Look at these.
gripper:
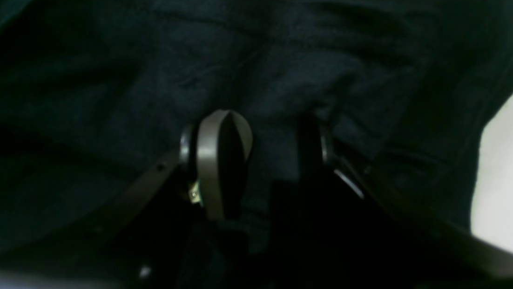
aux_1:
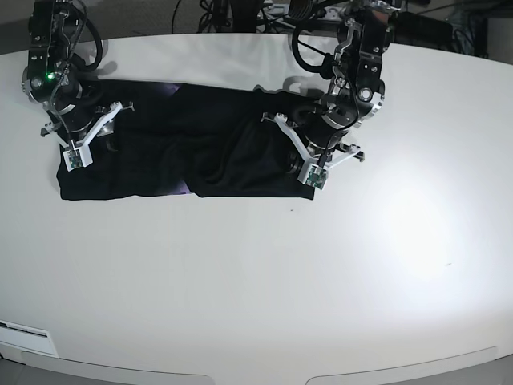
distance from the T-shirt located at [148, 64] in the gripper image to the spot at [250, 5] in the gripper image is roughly 0.058 metres
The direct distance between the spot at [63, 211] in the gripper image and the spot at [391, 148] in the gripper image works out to 0.159 metres.
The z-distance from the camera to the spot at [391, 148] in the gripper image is 0.110 metres.
